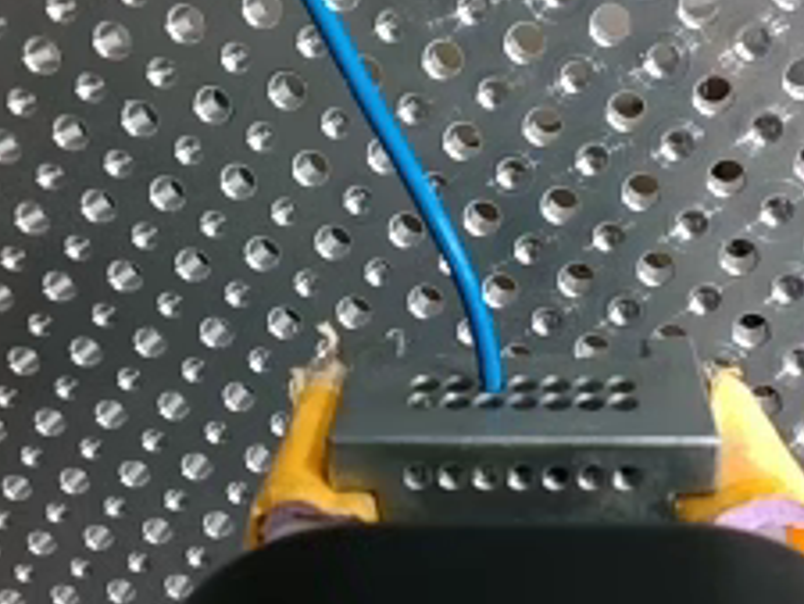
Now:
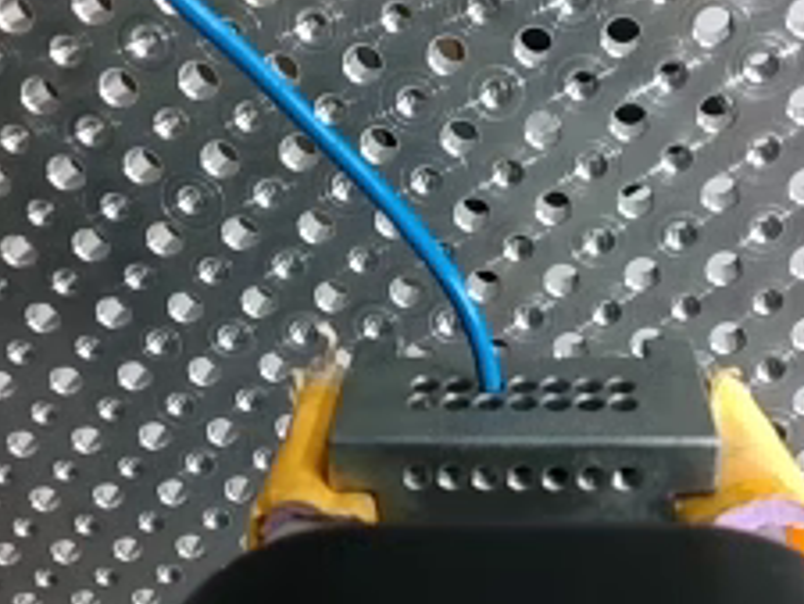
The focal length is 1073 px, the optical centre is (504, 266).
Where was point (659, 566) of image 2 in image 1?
on the gripper
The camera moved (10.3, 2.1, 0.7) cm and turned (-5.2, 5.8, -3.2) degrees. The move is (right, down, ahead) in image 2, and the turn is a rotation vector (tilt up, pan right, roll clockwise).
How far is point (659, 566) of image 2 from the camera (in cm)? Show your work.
Match in image 1: it moves with the camera, so can't triangulate
Depth by eye ~ 8.2 cm
